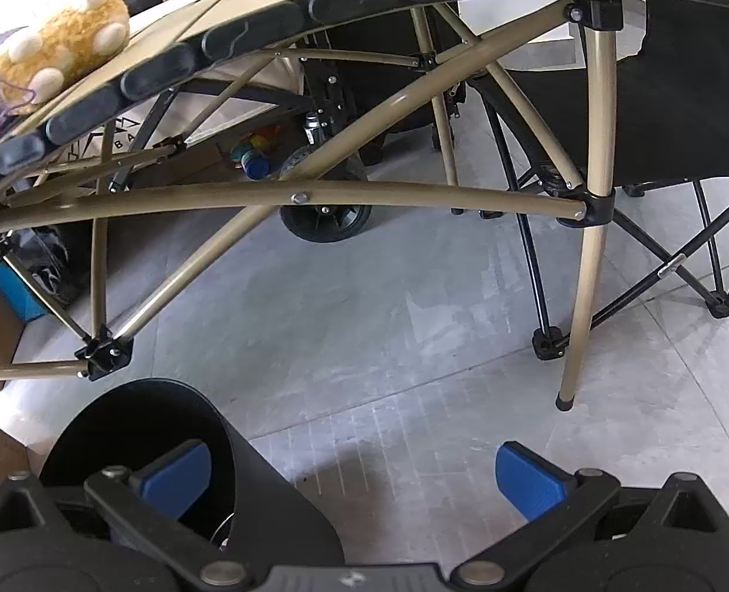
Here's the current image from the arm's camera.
Operator: Is the point at (382, 457) out past 350 millimetres from the camera? Answer yes or no.
Robot: Yes.
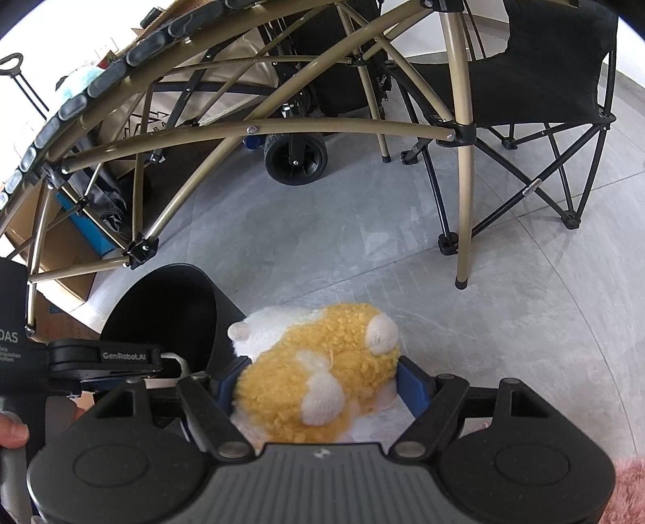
Operator: Is the point at (94, 355) out past 300 millimetres from the camera? Answer yes or no.
Robot: No.
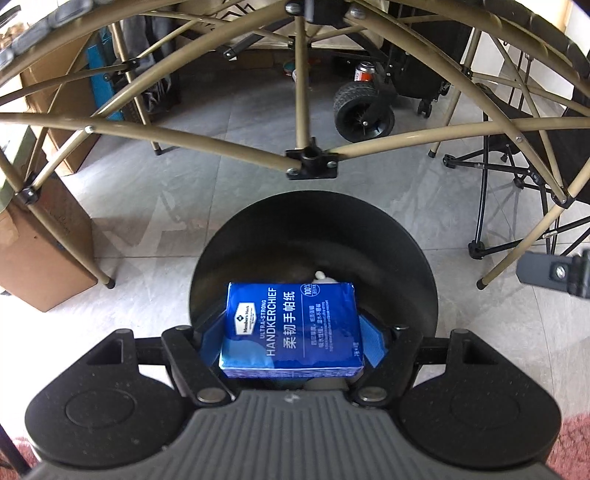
Operator: Is the point at (145, 252) out past 1100 millimetres from the camera? Answer yes or no.
Robot: No.
